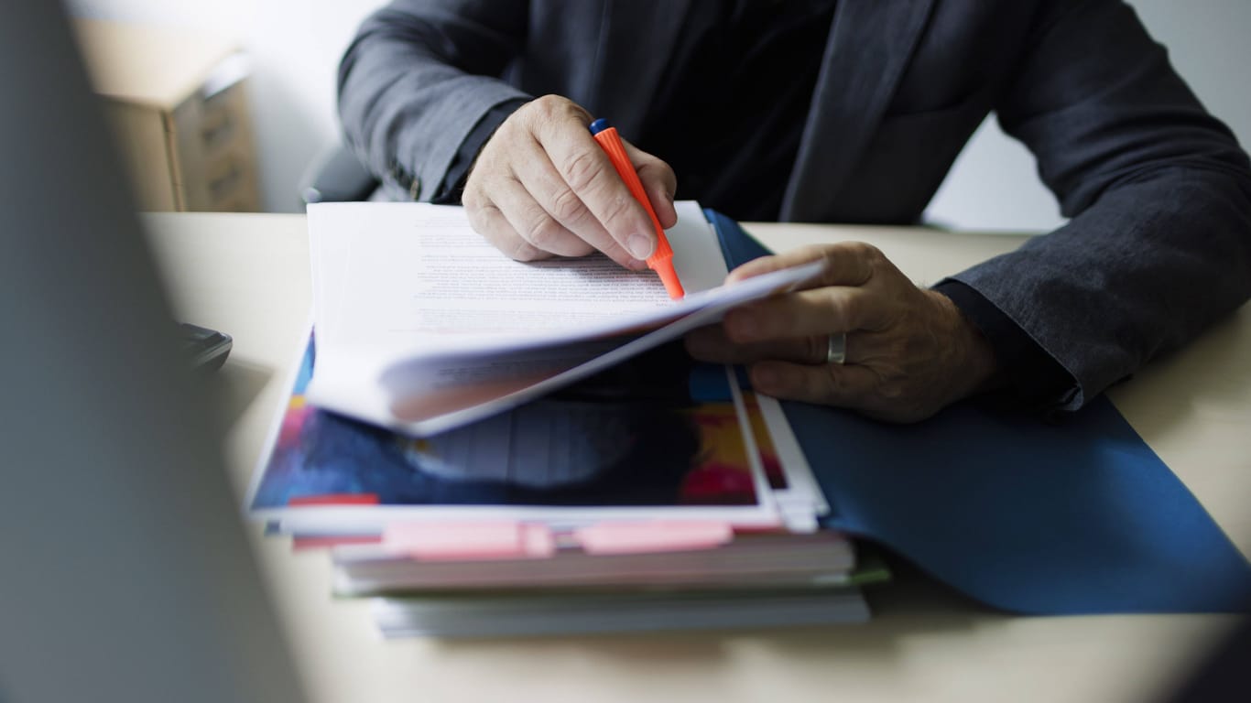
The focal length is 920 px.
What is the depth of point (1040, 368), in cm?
50.0
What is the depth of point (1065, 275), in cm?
53.9
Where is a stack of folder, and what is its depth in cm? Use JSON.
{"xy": [571, 513], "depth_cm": 35.4}
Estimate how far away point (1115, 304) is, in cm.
53.5
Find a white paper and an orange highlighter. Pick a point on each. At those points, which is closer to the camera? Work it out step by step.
White paper: pixel (488, 314), depth ≈ 45.7 cm
Orange highlighter: pixel (636, 191), depth ≈ 50.8 cm
Depths: 45.7 < 50.8
Closer: white paper
